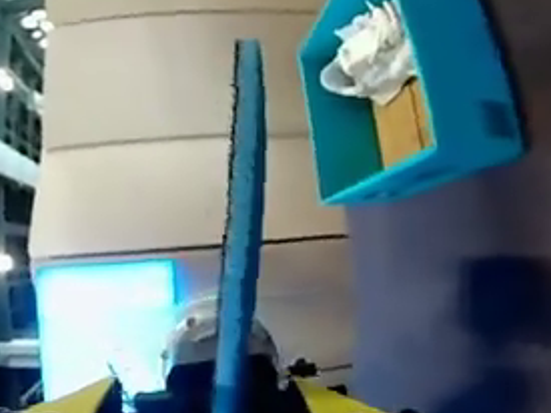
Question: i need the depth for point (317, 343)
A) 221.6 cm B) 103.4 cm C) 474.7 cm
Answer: A) 221.6 cm

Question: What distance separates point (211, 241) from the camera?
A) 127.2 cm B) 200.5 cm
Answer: B) 200.5 cm

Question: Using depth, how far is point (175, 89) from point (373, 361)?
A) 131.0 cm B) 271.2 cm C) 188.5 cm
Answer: C) 188.5 cm

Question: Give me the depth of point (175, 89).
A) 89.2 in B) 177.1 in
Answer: A) 89.2 in

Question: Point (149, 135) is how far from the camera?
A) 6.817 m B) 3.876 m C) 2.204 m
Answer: C) 2.204 m

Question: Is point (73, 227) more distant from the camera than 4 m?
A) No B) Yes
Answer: A) No

